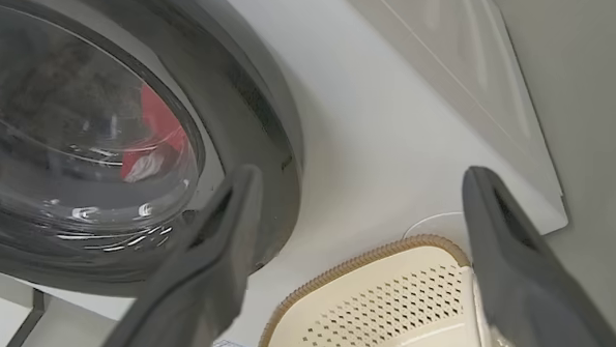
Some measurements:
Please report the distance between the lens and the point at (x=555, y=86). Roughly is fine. around 682 mm
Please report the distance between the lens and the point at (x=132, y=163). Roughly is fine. around 630 mm
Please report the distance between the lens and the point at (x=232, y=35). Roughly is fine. around 386 mm
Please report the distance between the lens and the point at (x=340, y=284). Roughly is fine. around 611 mm
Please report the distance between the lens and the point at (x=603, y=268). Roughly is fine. around 515 mm
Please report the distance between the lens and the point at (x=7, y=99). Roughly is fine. around 565 mm
